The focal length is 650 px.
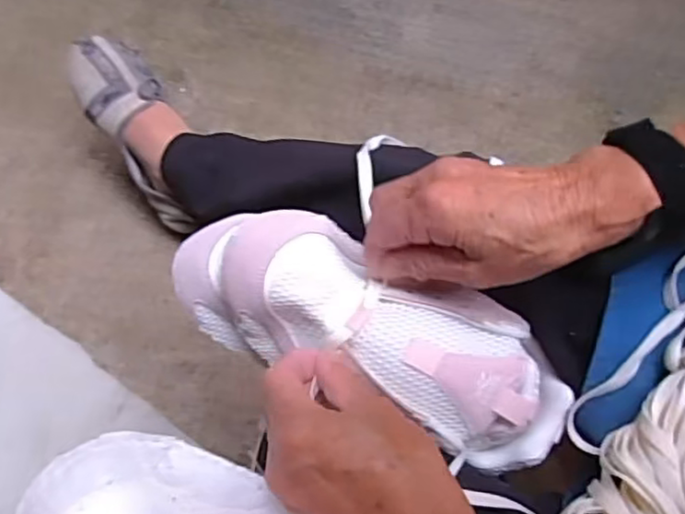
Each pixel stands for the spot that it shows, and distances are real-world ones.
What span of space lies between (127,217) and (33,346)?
0.585 feet

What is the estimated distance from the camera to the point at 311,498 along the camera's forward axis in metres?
0.280

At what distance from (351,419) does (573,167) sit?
0.541 ft

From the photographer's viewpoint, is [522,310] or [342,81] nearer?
[522,310]

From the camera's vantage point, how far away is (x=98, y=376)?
2.370ft

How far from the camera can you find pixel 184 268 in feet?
1.336

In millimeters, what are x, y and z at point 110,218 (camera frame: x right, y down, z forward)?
(-278, -46, 777)

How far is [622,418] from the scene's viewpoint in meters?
0.387

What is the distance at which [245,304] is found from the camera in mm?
374

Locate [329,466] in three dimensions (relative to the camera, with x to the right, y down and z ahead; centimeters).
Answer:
(-0.6, 8.9, 27.8)

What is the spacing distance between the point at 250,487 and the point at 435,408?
0.355ft

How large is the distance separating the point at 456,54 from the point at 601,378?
0.563 meters

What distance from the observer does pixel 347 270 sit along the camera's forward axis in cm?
37.8

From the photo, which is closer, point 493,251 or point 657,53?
point 493,251

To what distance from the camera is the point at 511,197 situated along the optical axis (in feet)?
1.044

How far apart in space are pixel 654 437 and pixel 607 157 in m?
0.152

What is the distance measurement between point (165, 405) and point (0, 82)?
46.2 cm

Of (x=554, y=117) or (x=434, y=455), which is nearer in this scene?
(x=434, y=455)

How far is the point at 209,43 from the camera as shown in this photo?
842mm

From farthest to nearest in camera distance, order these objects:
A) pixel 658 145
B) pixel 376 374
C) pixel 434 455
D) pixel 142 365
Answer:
pixel 142 365, pixel 376 374, pixel 658 145, pixel 434 455

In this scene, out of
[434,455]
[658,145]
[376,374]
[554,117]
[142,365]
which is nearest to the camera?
[434,455]

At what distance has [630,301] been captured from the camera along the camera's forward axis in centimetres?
37.3

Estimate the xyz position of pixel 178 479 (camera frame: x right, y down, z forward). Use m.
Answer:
(-0.080, 0.109, 0.318)
